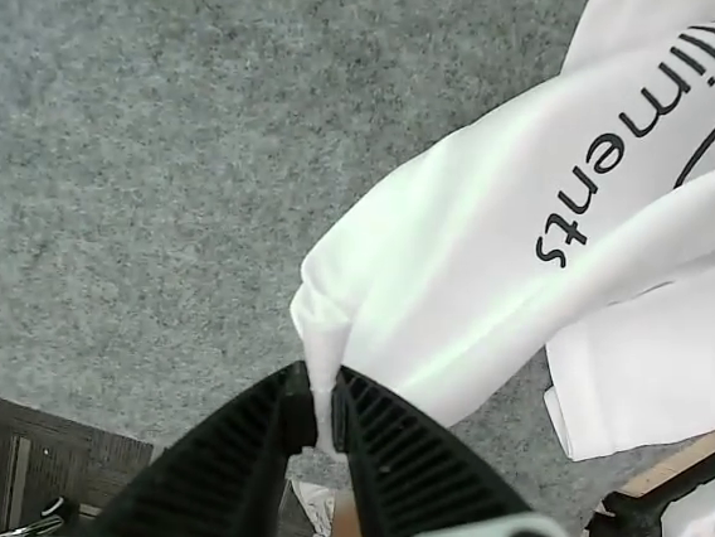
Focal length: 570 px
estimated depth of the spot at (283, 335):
9.0 inches
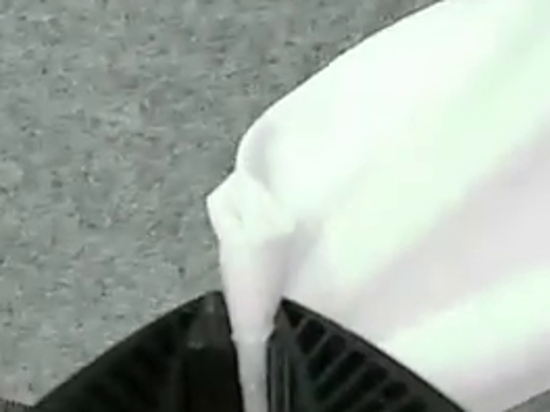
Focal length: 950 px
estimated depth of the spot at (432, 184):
6.9 inches
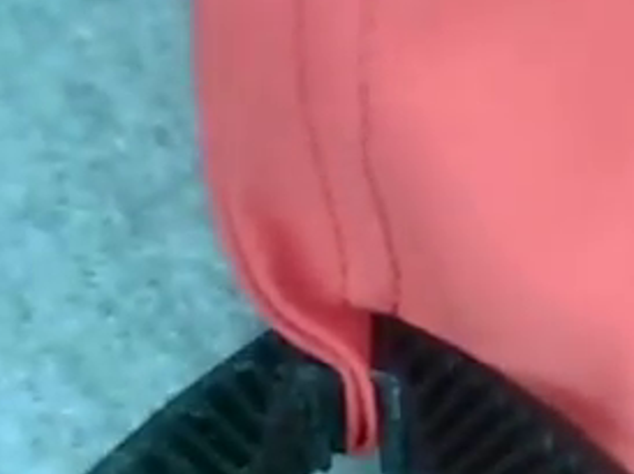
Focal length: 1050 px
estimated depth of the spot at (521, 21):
3.7 inches
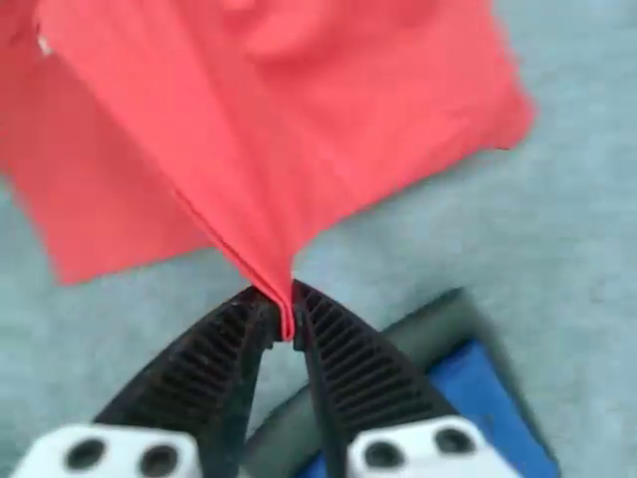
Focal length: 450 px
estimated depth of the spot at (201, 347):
4.0 inches
